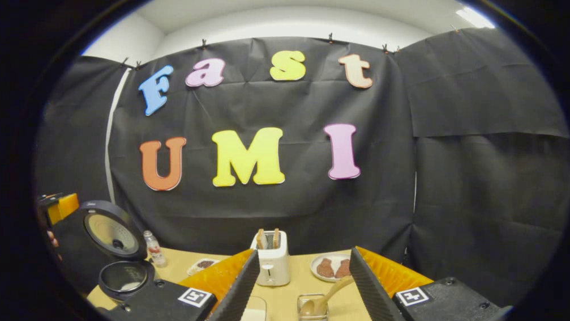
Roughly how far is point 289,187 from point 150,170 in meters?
0.788

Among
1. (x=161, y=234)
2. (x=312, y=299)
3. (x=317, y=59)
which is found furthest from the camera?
(x=317, y=59)

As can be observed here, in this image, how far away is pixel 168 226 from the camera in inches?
31.45

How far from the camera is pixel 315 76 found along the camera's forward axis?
3.204 feet

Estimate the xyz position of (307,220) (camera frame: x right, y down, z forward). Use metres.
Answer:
(0.106, 0.331, 0.847)

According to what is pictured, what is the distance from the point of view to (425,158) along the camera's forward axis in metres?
0.827

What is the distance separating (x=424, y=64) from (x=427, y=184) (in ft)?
2.961

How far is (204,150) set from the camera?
2.877 feet

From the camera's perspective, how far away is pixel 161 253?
0.553 m

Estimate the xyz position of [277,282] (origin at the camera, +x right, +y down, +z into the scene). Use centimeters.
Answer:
(-3.6, 46.0, 48.9)

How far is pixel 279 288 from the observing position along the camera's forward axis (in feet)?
1.588

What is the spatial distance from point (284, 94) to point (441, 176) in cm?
99.0

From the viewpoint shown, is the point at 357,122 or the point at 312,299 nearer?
the point at 312,299

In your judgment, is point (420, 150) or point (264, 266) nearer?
point (264, 266)

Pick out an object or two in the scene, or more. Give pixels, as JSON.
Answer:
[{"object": "wire chopstick holder", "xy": [312, 311]}]

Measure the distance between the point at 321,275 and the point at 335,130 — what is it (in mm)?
768

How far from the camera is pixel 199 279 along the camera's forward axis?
0.261 ft

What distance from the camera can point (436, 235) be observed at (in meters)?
0.646
